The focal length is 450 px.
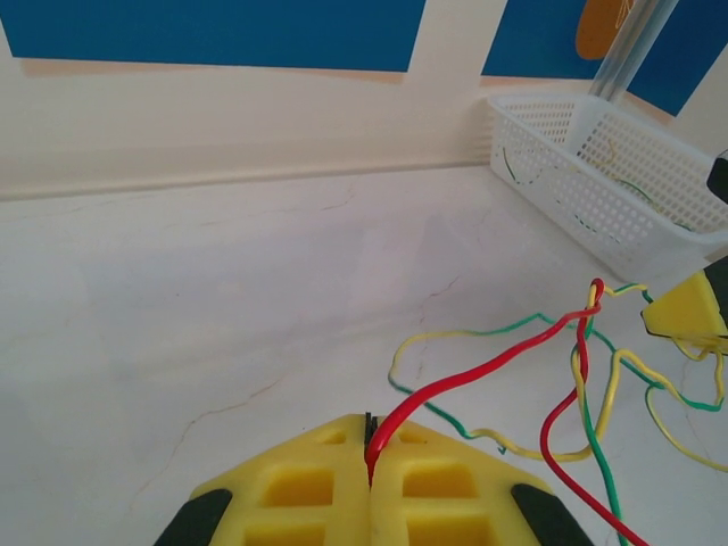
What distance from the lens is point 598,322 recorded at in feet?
1.57

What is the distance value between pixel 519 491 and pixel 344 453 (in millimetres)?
28

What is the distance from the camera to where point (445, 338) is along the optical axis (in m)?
0.42

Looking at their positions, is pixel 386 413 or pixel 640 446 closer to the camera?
pixel 386 413

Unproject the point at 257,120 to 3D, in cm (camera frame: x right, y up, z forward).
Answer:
(-12.7, 18.0, 52.8)

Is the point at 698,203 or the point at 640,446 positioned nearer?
the point at 640,446

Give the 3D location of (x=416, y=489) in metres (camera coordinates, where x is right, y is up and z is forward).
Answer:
(0.009, -0.036, 0.073)

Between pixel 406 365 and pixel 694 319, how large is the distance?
0.709ft

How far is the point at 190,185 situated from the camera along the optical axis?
1.761 ft

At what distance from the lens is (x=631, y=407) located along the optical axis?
401mm

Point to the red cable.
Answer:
(489, 369)

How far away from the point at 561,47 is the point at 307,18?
15.99 inches

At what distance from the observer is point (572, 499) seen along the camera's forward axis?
0.33m

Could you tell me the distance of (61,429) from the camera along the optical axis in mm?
292

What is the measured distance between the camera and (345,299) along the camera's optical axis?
0.43m

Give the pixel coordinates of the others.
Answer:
(590, 300)

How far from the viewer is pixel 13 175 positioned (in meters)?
0.45

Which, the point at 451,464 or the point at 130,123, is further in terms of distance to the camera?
the point at 130,123

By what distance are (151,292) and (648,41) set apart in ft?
2.59
